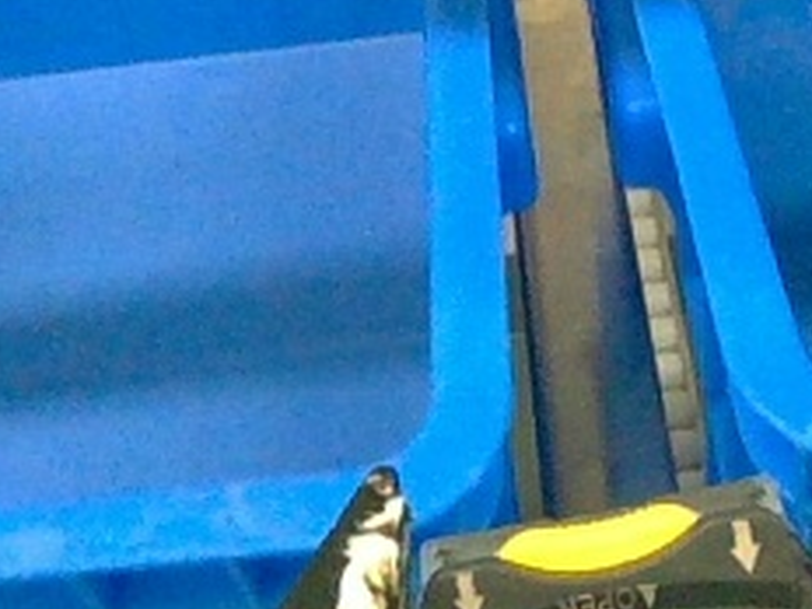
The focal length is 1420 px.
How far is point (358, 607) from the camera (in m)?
0.079
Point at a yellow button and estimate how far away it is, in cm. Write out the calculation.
Pixel: (582, 547)
Opposite edges: (510, 560), (696, 524)
Span in pixels = sqrt((696 - 510)**2 + (560 - 524)**2) = 189 px
Real span ~ 1.3 cm
Depth = focal length * real span / span in pixels = 1420 * 1.3 / 189 = 9.8 cm
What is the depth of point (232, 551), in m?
0.245
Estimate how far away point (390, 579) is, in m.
0.081
